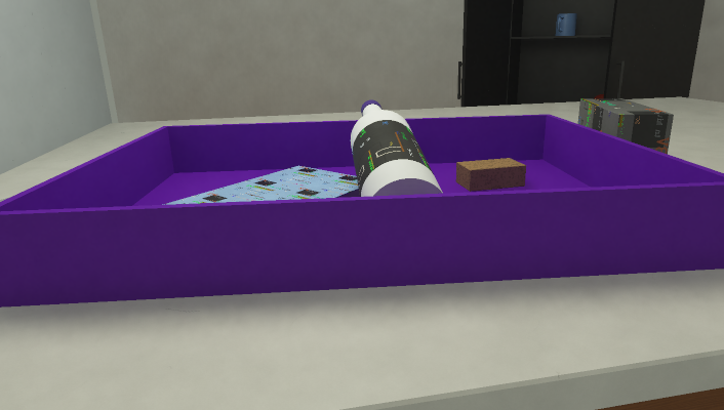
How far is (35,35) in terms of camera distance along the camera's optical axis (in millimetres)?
927

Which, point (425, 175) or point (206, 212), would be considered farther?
point (425, 175)

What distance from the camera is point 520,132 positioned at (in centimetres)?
75.5

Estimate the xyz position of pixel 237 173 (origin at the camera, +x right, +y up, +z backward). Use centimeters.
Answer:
(-19.0, 4.8, -73.9)

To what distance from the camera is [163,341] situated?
0.33 metres

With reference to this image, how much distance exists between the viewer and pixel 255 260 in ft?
1.25

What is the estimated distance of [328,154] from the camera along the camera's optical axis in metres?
0.75

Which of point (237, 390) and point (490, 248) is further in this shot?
point (490, 248)

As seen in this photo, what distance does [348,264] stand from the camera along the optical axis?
15.12 inches

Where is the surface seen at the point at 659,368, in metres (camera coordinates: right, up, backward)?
(0.183, -0.100, -0.292)

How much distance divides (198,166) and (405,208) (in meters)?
0.48

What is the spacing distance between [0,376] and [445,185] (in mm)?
498

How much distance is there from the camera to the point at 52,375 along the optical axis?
0.30 meters

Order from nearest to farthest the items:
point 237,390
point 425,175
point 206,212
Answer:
1. point 237,390
2. point 206,212
3. point 425,175

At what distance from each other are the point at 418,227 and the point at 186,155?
493 millimetres

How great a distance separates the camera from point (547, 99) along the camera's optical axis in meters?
2.15

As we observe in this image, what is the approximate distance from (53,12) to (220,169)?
1.963ft

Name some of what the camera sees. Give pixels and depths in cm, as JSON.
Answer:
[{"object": "box", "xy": [490, 174], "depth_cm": 61.7}]
